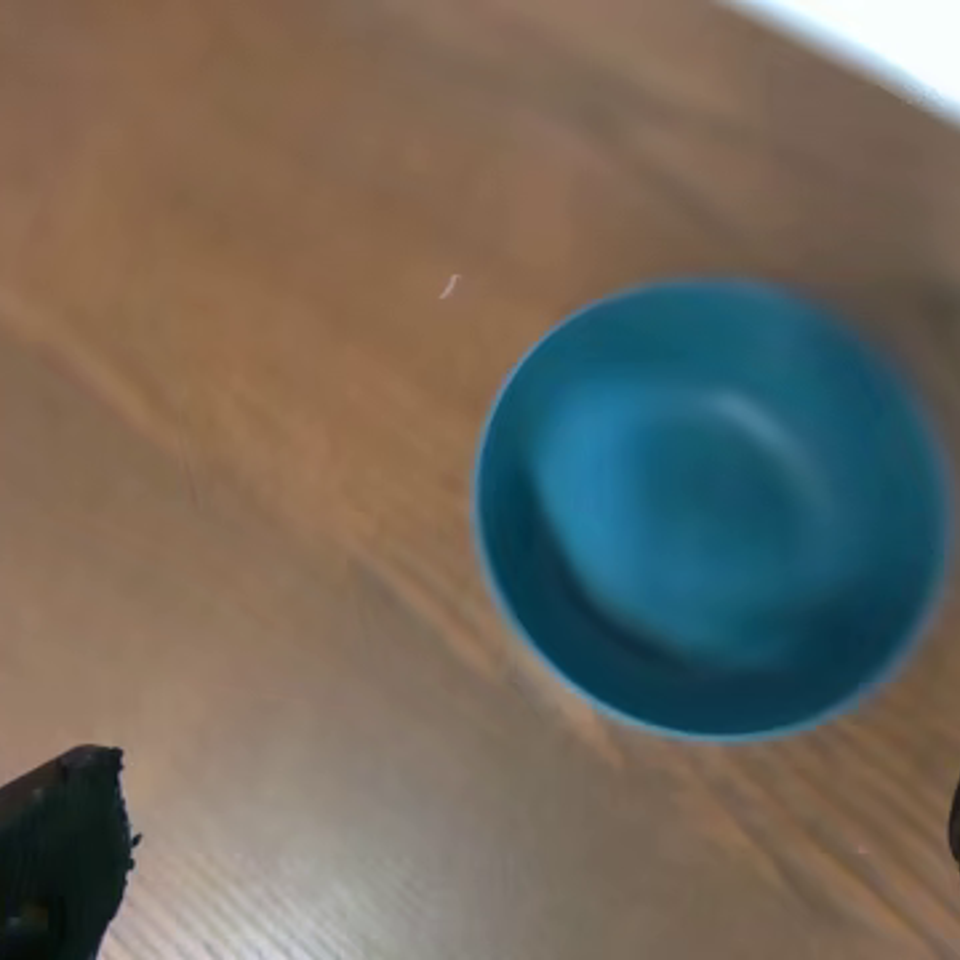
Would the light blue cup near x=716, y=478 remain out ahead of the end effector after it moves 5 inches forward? Yes
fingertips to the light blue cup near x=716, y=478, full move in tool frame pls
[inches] 3.3 inches right, 3.6 inches down, 10.4 inches forward
